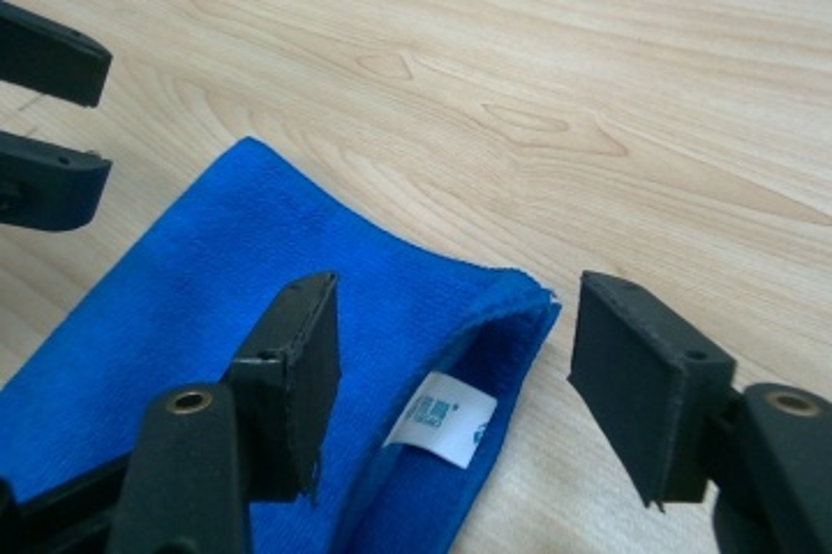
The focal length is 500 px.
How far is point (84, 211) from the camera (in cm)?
12.0
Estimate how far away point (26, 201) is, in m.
0.122
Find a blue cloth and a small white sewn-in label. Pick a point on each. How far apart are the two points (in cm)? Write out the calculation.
Blue cloth: at (442, 315), depth ≈ 14.9 cm
Small white sewn-in label: at (442, 423), depth ≈ 12.9 cm
Difference in the image plane ≈ 2.7 cm
Depth difference = 14.9 - 12.9 = 2.0 cm
Straight-line distance = sqrt(difference in the image plane^2 + depth difference^2) = sqrt(2.7^2 + 2.0^2) = 3.4 cm
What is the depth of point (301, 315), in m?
0.079
